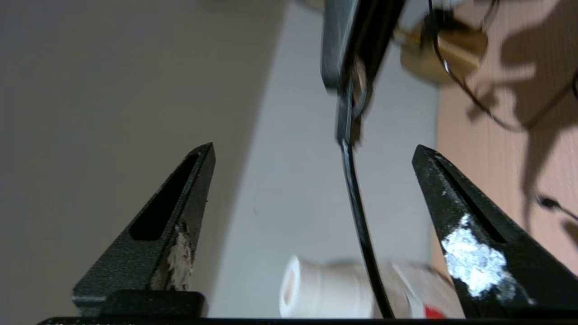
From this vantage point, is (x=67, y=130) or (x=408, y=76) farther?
(x=408, y=76)

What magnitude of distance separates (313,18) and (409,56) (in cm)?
20.8

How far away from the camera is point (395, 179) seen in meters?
0.531

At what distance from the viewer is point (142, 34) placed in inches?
17.85

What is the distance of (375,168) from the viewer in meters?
0.525

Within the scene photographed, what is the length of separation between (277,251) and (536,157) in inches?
15.22

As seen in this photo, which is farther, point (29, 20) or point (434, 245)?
point (434, 245)

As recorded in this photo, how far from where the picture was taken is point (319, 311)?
1.122 feet

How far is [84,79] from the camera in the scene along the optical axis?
40.9 cm

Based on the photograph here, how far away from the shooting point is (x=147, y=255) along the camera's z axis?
0.232 feet

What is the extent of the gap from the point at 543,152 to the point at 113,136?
589 millimetres

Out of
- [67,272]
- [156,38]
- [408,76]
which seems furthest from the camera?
[408,76]

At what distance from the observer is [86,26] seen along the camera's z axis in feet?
1.399

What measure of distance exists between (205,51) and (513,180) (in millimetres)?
514

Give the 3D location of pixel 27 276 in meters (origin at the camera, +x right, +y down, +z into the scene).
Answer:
(-0.317, 0.133, 0.351)

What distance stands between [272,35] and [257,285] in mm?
427

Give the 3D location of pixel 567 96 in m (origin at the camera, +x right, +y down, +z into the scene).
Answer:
(0.365, -0.093, 0.375)

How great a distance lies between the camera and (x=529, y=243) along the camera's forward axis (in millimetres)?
75

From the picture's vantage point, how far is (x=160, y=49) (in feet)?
1.502

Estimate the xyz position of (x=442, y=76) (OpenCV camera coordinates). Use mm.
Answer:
(303, -180, 569)

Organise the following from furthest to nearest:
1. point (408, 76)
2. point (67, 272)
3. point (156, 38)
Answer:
point (408, 76) → point (156, 38) → point (67, 272)

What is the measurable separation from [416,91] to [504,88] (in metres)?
0.160
